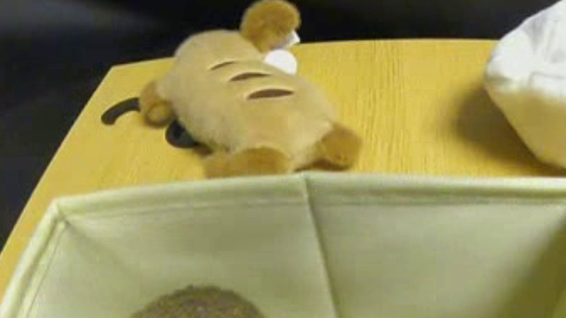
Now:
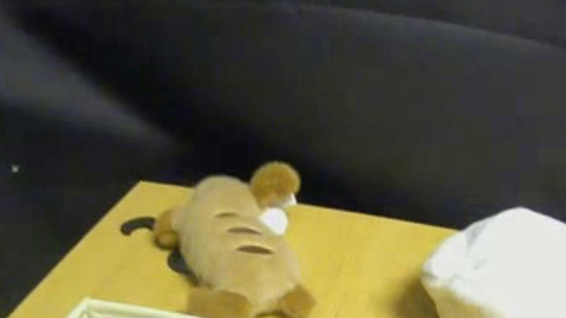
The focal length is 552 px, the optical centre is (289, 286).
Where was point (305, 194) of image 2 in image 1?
[307, 31]
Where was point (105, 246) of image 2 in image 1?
[89, 143]
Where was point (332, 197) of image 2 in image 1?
[337, 34]
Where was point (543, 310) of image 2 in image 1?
out of view
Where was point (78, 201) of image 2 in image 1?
[48, 109]
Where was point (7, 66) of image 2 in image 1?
out of view
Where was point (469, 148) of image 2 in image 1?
out of view
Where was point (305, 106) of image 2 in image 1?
out of view
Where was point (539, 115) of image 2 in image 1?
out of view
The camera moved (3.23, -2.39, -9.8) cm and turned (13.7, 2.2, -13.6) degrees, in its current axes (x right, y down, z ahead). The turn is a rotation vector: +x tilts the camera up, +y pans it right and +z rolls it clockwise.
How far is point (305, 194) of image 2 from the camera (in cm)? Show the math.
Match in image 1: (307, 31)
Lens distortion: too large to triangulate
Depth by eye ≈ 71.9 cm
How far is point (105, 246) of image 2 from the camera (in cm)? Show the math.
Match in image 1: (89, 143)
Lens distortion: too large to triangulate
Depth by eye ≈ 61.9 cm
